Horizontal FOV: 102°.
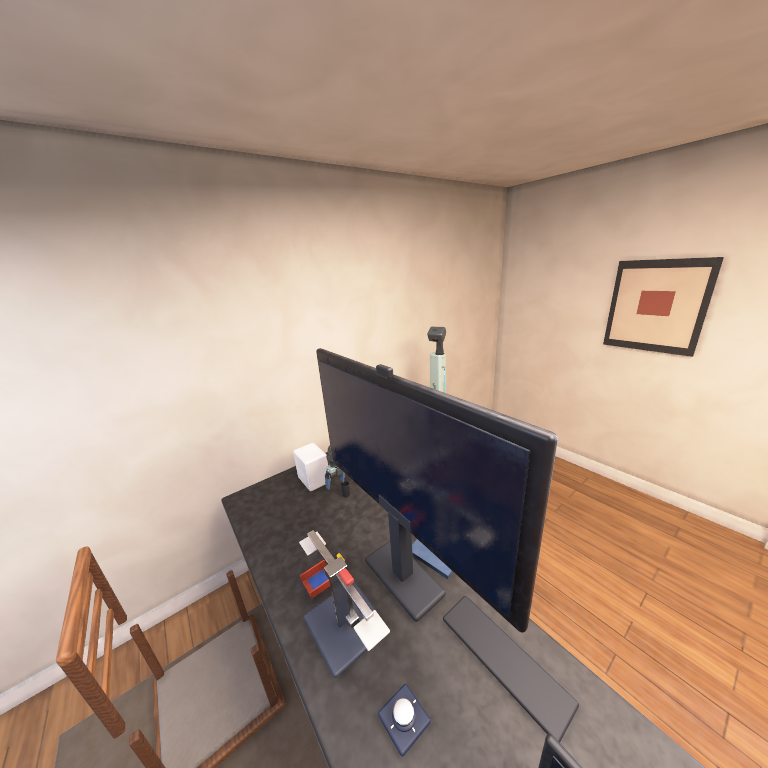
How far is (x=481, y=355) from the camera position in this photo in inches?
136.40

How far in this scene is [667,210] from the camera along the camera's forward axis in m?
2.20

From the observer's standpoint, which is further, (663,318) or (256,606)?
(663,318)

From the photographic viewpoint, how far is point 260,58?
0.94 meters

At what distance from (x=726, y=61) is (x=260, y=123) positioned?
179.8 cm

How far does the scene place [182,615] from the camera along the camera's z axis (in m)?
2.03

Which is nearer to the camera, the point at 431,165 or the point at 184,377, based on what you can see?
the point at 184,377

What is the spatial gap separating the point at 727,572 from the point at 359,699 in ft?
8.47

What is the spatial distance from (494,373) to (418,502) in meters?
2.96

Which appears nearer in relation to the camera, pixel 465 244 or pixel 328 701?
pixel 328 701

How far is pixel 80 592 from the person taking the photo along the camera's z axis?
1.13 meters

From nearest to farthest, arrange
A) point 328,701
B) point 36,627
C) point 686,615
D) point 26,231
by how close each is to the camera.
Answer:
point 328,701, point 26,231, point 36,627, point 686,615

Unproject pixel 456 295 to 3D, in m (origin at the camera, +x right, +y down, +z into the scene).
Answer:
(0.692, -0.845, 2.968)

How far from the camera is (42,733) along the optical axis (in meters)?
1.54

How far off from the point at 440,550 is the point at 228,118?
187.4cm

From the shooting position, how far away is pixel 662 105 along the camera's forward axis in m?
1.46

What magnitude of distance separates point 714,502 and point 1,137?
462.7 cm

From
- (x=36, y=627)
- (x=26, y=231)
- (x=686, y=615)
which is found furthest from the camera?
(x=686, y=615)

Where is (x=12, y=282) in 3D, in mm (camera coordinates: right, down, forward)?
(-1548, -423, 1295)

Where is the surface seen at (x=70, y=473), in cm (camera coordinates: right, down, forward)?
(-157.7, 45.0, 156.4)

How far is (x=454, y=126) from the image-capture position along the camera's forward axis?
60.13 inches

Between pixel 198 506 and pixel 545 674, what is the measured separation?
198.1 cm

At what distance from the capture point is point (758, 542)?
224.1 centimetres
